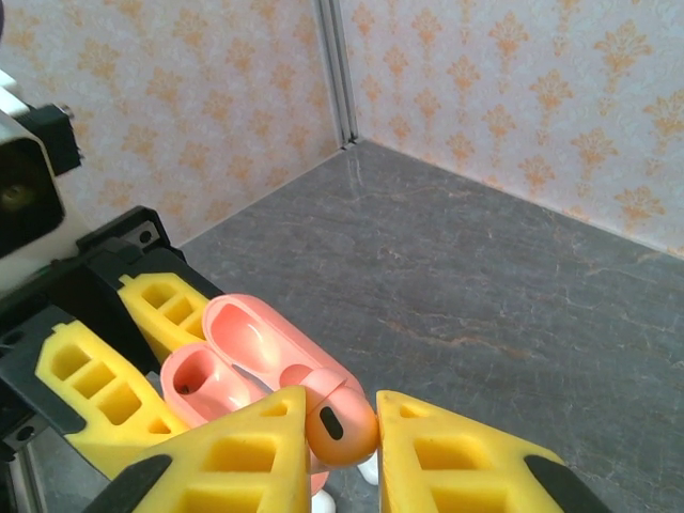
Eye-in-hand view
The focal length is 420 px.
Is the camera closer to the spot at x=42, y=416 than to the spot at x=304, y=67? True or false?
True.
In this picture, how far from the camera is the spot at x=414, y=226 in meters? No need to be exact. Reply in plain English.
0.64 m from the camera.
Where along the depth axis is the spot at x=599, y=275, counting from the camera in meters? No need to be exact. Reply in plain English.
I'd say 0.52 m.
